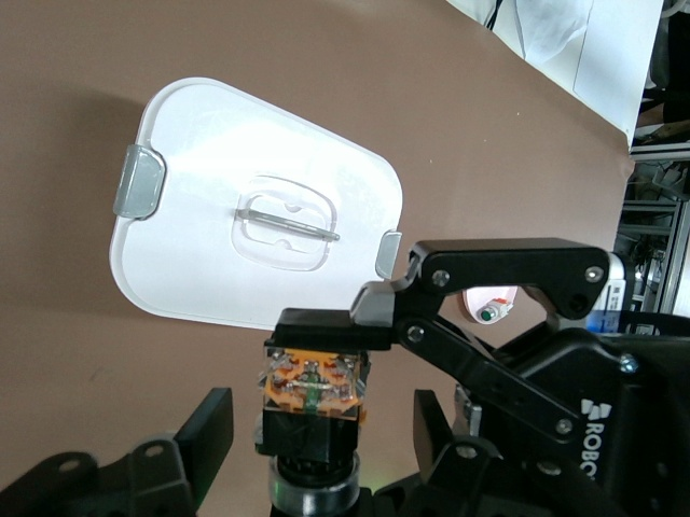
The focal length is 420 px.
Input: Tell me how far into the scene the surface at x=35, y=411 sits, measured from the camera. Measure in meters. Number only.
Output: 0.483
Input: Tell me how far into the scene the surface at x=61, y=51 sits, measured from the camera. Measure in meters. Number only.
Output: 0.450
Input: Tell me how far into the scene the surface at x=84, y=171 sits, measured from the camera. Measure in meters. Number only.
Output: 0.477
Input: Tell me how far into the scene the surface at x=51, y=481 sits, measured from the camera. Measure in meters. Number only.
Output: 0.097
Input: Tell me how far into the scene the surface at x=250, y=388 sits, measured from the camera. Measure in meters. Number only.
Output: 0.636
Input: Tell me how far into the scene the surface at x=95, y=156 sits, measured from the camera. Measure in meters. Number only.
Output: 0.481
